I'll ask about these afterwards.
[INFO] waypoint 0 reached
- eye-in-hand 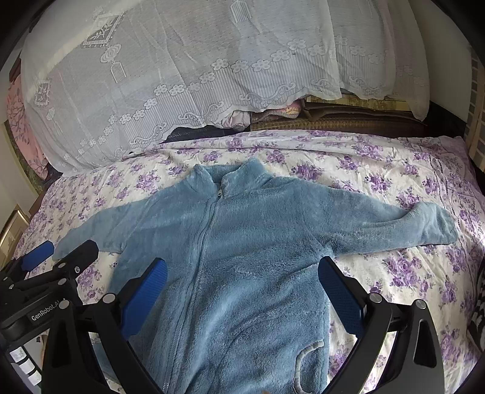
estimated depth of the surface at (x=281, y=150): 399 mm.
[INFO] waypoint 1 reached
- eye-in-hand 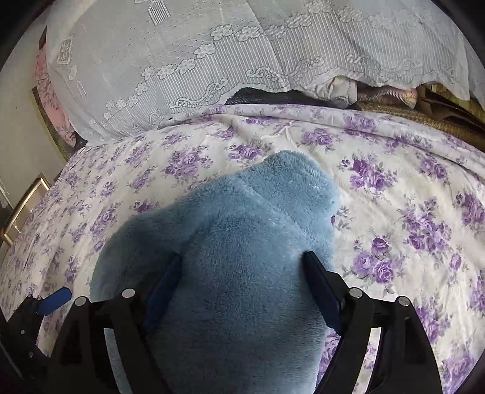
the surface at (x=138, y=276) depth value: 96 mm.
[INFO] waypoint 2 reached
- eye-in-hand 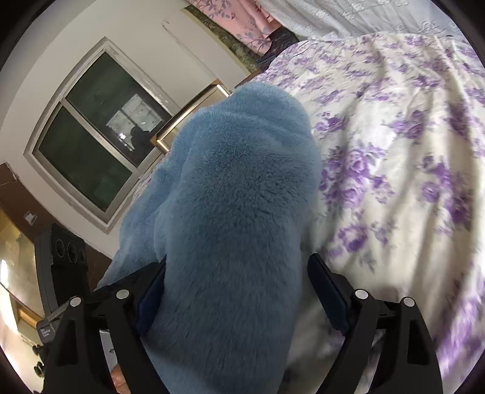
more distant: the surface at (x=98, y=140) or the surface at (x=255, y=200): The surface at (x=98, y=140).
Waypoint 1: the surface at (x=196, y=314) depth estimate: 84 mm.
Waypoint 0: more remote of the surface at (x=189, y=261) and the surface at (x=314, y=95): The surface at (x=314, y=95).
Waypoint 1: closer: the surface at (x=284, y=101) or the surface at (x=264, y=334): The surface at (x=264, y=334).
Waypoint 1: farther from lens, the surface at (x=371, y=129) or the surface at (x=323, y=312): The surface at (x=371, y=129).
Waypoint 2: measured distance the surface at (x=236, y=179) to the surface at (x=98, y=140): 1600 mm.
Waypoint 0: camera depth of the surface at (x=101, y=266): 273 mm.
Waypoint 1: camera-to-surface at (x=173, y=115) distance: 452 mm.
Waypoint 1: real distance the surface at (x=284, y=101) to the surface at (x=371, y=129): 237 mm.
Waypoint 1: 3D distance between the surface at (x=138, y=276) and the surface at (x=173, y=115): 482 mm.
